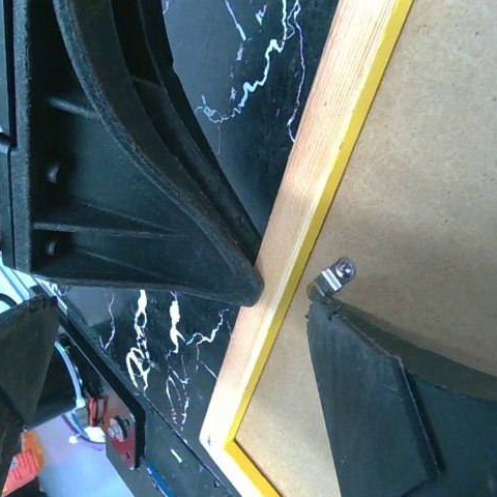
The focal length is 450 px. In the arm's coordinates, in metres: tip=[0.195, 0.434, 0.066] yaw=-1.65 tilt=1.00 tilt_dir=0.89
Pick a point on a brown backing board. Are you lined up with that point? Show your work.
Brown backing board: pixel (484, 220)
Where the gripper would land if it went straight down: (209, 294)
Error right in the image ≈ 0.071 m
Error up in the image ≈ 0.040 m
Image right, in the arm's axes = (cos(yaw), sin(yaw)) = (cos(-1.65), sin(-1.65)) = (-0.079, -0.997)
Image up, in the arm's axes = (-sin(yaw), cos(yaw)) = (0.997, -0.079)
Move = error right × image right + error up × image up = 0.071 × (-0.079, -0.997) + 0.040 × (0.997, -0.079) = (0.034, -0.074) m
Goal = tip + move = (0.195, 0.434) + (0.034, -0.074) = (0.229, 0.360) m
Distance to move = √(0.034² + (-0.074)²) = 0.081 m
Lined up (within 0.02 m)? 0.081 ≥ 0.02, so no
